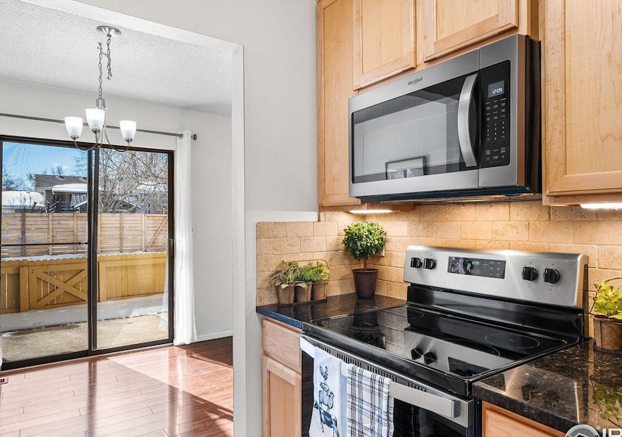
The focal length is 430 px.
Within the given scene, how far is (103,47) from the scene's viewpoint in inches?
127

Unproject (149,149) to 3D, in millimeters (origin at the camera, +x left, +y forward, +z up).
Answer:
(1724, 4754, 741)

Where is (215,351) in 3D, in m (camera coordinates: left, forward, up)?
(0.99, 4.53, -1.40)

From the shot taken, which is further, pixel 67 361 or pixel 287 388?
pixel 67 361

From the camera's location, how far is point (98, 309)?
14.6ft

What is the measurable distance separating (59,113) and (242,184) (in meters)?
3.09

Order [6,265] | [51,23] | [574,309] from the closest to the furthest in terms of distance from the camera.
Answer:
[574,309] → [51,23] → [6,265]

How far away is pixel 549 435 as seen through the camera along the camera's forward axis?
88 cm

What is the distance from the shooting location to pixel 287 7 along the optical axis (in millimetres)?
2190

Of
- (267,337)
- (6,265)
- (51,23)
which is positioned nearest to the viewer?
(267,337)

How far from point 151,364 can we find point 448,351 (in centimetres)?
355

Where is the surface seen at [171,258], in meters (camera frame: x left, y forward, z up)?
(1.56, 4.92, -0.45)

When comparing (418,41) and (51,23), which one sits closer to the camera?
(418,41)

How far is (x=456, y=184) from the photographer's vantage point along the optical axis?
1.44m

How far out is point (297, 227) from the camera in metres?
2.18

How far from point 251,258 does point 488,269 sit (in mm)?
1060

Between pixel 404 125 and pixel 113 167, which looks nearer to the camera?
pixel 404 125

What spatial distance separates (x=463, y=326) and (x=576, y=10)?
1099 mm

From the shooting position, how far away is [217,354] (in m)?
4.42

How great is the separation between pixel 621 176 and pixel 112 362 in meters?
4.37

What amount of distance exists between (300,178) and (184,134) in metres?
3.05

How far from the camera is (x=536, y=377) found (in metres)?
1.05

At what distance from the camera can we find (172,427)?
9.06ft
